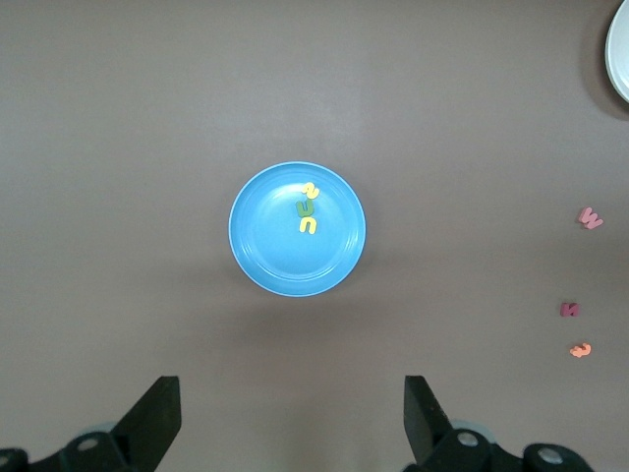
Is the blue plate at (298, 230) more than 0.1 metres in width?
Yes
